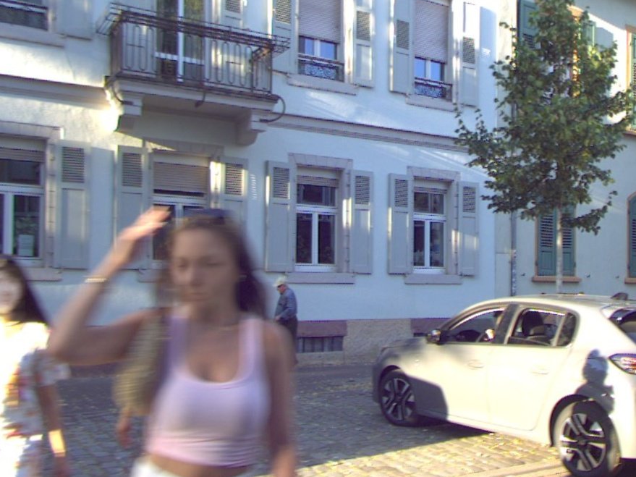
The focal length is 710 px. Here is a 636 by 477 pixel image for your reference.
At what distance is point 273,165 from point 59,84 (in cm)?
372

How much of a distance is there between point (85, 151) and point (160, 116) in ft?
4.47

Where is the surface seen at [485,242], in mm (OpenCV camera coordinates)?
(3658, 90, 15366)

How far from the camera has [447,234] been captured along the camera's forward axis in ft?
49.2

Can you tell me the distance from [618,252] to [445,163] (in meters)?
5.84

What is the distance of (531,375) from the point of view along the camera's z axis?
6093mm

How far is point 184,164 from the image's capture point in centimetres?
1243

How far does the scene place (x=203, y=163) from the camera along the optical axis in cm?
1256

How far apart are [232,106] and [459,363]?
701cm

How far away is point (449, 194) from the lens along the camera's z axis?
1497cm

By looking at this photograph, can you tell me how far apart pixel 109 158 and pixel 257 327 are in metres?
10.2

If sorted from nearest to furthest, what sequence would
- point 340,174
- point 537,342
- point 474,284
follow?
point 537,342
point 340,174
point 474,284

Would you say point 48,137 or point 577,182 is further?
point 48,137

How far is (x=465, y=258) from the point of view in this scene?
49.4 feet

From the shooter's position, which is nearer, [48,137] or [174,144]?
[48,137]

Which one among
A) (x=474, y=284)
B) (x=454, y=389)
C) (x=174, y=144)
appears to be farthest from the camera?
(x=474, y=284)

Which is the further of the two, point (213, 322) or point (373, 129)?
point (373, 129)

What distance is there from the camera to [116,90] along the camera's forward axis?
1110 cm

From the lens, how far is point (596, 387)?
18.0 feet

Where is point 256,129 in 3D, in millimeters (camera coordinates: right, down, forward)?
(-1081, -1855, 12893)

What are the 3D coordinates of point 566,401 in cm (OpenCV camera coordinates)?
(207, 130, 577)

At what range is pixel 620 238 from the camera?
17.5m

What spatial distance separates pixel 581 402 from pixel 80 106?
8.86 meters
